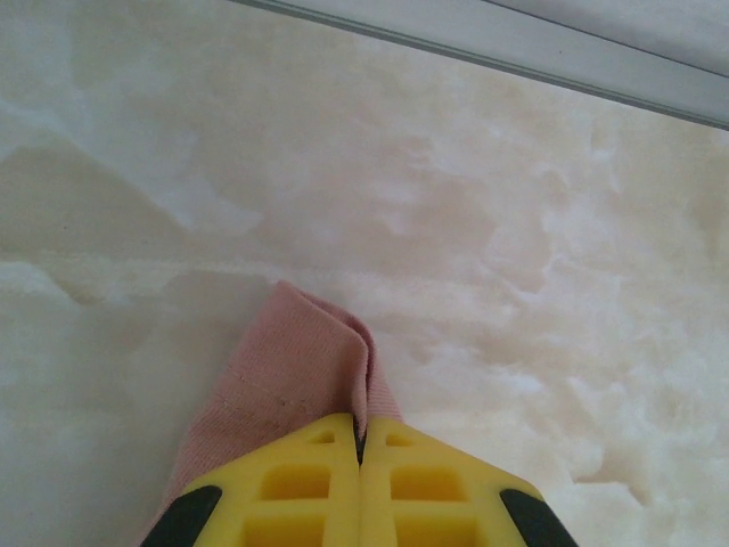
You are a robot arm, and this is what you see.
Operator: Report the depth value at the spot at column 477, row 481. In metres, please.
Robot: 0.066 metres
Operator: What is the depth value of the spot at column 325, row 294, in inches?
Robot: 4.0 inches
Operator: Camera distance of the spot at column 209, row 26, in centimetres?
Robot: 10.0 centimetres
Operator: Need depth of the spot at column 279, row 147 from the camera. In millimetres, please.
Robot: 103 millimetres
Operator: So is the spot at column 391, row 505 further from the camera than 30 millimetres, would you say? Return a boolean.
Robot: True
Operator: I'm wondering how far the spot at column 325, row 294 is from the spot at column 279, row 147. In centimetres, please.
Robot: 3.5 centimetres
